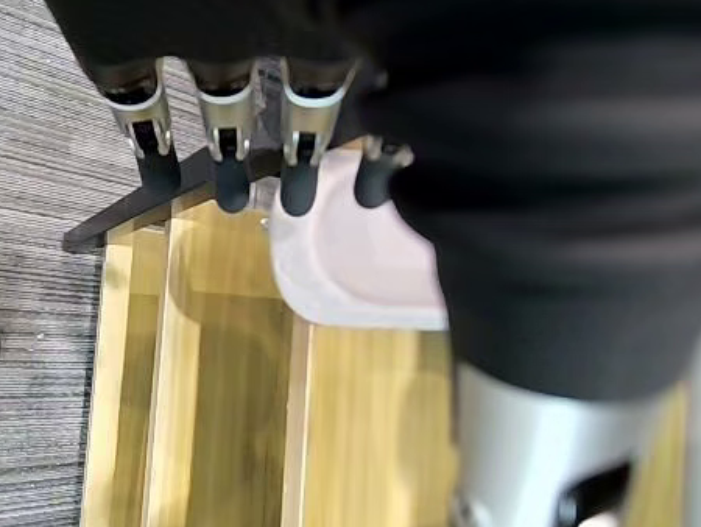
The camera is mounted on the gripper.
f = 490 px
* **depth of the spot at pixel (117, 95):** 11.2 centimeters
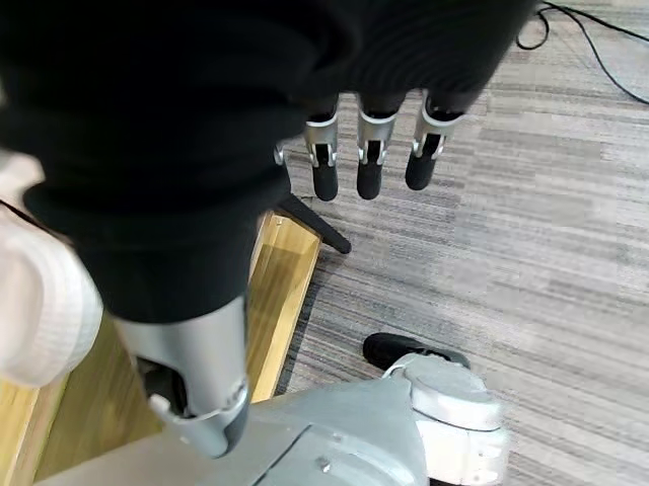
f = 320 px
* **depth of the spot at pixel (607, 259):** 49.8 centimeters
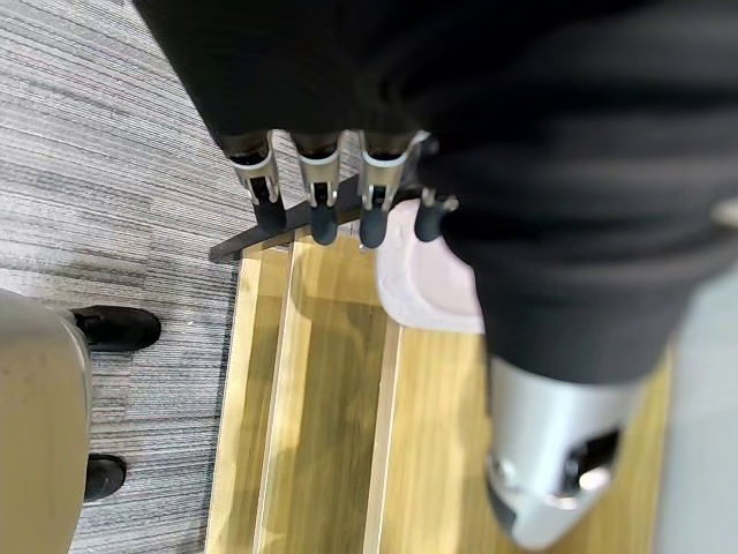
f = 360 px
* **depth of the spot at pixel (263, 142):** 10.7 centimeters
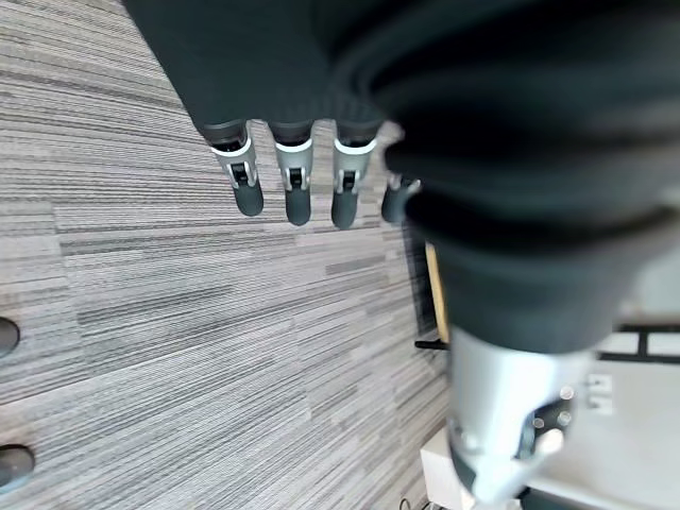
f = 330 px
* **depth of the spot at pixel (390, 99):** 5.8 centimeters
